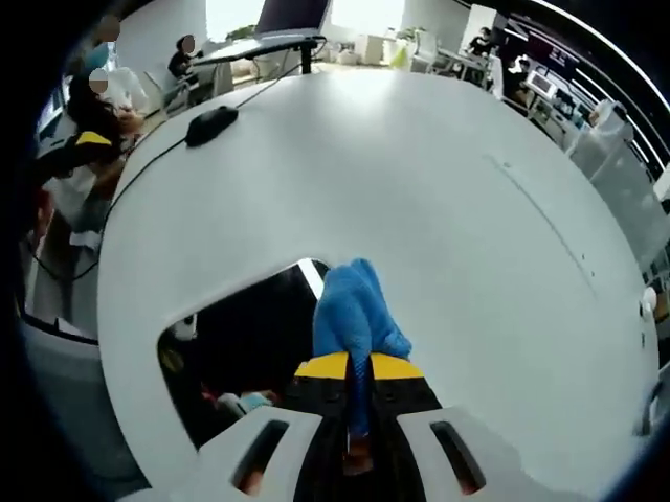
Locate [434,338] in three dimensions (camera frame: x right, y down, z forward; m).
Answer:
(0.062, 0.059, 0.141)

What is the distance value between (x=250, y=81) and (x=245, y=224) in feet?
11.745

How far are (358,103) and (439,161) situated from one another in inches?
7.52

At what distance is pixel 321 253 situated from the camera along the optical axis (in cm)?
16.9

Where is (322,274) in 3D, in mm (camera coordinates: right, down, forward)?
(-17, 13, 156)

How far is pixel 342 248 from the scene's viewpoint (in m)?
0.172

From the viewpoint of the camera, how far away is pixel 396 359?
9.8cm

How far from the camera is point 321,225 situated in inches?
7.15

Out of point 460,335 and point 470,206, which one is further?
point 470,206

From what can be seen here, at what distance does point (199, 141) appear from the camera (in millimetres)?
242

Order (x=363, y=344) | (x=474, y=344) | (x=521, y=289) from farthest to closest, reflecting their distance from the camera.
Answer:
(x=521, y=289) → (x=474, y=344) → (x=363, y=344)

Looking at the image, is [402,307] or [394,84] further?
[394,84]

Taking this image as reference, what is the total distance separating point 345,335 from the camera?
0.115 meters

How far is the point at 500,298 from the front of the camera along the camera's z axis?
0.519 ft

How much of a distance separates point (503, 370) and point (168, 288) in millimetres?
287

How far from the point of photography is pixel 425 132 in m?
0.281

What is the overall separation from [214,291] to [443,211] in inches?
8.49

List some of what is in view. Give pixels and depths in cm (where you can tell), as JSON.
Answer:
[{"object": "dark glass", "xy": [257, 340]}, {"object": "bunched blue cleaning cloth", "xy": [354, 314], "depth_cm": 12.0}]
